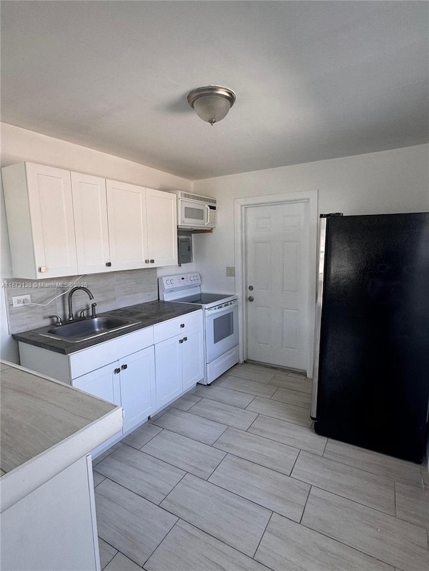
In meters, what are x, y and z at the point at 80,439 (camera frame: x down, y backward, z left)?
(0.44, -0.85, 0.39)

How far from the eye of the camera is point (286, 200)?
3.26 metres

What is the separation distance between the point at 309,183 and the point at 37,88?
2496mm

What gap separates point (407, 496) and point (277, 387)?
4.81ft

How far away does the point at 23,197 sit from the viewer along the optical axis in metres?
1.91

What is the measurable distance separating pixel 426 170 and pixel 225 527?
10.2 ft

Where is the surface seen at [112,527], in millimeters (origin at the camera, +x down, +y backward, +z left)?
(1328, -1606, 559)

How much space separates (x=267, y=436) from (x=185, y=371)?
3.12 feet

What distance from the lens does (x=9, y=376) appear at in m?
1.26

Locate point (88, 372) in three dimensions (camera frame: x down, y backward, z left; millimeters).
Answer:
(577, -1942, 836)

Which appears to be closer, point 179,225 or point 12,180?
point 12,180

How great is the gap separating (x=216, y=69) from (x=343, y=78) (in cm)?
66

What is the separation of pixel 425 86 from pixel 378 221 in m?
0.78

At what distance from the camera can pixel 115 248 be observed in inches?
98.5

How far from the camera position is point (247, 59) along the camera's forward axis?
133 cm

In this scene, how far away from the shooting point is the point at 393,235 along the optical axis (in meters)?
2.01

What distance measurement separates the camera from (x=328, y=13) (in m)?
1.08

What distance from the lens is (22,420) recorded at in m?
0.93

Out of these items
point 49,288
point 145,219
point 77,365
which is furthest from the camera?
point 145,219

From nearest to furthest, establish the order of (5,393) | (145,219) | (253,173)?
(5,393) → (145,219) → (253,173)

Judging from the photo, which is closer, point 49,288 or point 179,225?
point 49,288

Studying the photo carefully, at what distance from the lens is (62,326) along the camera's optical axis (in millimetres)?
2275

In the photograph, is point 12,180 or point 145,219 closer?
point 12,180
